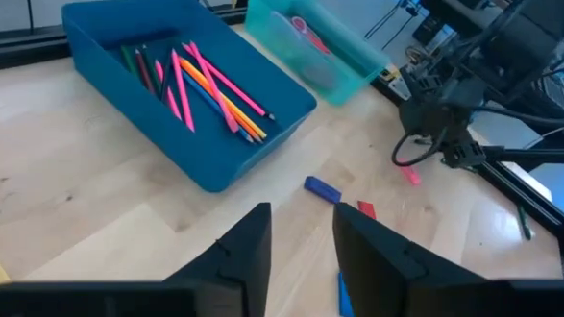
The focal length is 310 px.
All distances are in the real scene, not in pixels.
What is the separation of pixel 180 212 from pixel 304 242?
5.41 inches

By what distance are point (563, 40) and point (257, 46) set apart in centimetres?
42.6

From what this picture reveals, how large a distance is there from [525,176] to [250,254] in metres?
0.818

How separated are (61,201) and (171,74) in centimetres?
21.9

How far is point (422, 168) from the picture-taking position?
553 millimetres

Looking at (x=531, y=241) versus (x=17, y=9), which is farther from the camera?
(x=17, y=9)

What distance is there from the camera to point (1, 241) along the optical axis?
22.5 cm

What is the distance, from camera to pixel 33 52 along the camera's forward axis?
329mm

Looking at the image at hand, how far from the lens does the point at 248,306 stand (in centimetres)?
6.2

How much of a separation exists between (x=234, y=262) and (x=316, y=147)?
403mm

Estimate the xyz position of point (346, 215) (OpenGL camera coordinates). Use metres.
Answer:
(0.019, -0.017, -0.094)

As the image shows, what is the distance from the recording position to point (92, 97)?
34.3 cm

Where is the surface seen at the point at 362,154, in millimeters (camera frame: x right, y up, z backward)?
(129, 7, -502)

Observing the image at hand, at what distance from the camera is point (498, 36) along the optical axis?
1.226 ft

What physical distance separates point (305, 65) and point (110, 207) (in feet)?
1.285

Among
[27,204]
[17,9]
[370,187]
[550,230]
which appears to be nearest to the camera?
[27,204]

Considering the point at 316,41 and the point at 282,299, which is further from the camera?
the point at 316,41

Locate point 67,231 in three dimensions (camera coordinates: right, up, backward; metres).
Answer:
(-0.177, -0.060, -0.249)

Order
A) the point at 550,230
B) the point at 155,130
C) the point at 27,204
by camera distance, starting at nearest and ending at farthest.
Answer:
the point at 27,204, the point at 155,130, the point at 550,230

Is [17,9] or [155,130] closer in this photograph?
[155,130]

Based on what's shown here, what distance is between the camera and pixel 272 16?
0.538 metres

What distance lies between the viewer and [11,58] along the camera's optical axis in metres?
0.316

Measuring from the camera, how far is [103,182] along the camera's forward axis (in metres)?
0.288
